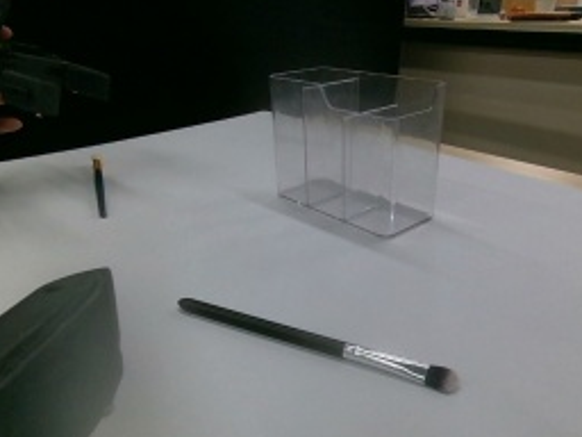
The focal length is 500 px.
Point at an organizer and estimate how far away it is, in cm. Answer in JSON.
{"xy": [358, 151], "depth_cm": 33.8}
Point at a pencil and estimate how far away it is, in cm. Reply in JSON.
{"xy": [98, 187], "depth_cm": 43.5}
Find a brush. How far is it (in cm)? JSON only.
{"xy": [321, 344], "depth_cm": 24.1}
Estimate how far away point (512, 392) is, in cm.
21.4
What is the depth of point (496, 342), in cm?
24.4
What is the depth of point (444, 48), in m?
1.544
